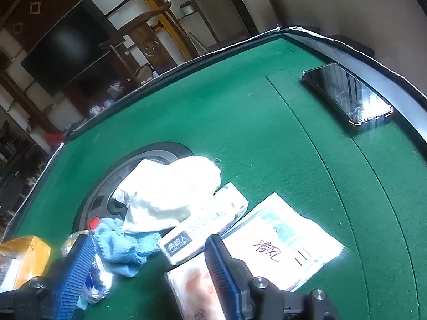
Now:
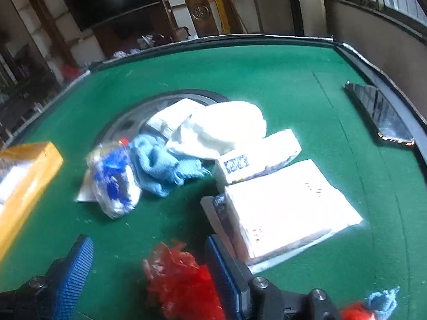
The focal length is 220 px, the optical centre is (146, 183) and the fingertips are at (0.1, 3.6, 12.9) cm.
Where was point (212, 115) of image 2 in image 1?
[158, 184]
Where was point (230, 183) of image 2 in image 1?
[174, 265]
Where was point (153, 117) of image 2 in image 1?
[117, 189]
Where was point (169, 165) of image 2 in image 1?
[124, 252]
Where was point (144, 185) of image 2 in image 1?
[113, 270]
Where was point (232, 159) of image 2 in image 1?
[172, 240]
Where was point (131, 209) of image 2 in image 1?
[105, 293]
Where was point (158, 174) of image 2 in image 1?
[119, 260]
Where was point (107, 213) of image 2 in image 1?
[87, 299]
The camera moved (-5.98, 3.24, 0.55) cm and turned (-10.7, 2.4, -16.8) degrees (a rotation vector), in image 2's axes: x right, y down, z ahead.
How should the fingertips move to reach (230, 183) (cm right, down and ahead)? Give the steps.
Same point in image 1: (174, 265)
Lens distortion: small
With the camera's turn undone = (174, 265) rotated by (10.7, -2.4, 16.8) degrees = (146, 224)
Parallax in x = 146 - 230 = -84 px
Pixels from centre = 146 - 146 = 0 px
Depth = (focal length * move right - pixels from centre * move ahead) / parallax = (220 * (-5.98) - 0 * 0.55) / (-84) = (-1315.6 - 0) / (-84) = -1315.6 / (-84) = 15.7 cm
Right of the camera ≈ 6.3 cm
Down from the camera ≈ 0.0 cm
From the fingertips = (right, down, depth) - fingertips = (6.3, 0.0, 15.7) - (0.1, 3.6, 12.9) = (6.2, -3.6, 2.8) cm
If I closed now, would that point be between the fingertips? no
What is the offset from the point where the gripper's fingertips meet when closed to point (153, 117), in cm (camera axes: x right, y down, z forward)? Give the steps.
Same point in image 1: (117, 189)
Lens distortion: small
With the camera's turn undone = (117, 189) rotated by (10.7, -2.4, 16.8) degrees = (113, 138)
Parallax in x = 113 - 153 = -40 px
Pixels from centre = 113 - 146 = -33 px
Depth = (focal length * move right - pixels from centre * move ahead) / parallax = (220 * (-5.98) - (-33) * 0.55) / (-40) = (-1315.6 - (-18.15)) / (-40) = -1297.45 / (-40) = 32.4 cm
Right of the camera ≈ 1.1 cm
Down from the camera ≈ -10.2 cm
From the fingertips = (right, down, depth) - fingertips = (1.1, -10.2, 32.4) - (0.1, 3.6, 12.9) = (1.0, -13.8, 19.5) cm
If I closed now, would that point be between the fingertips? no
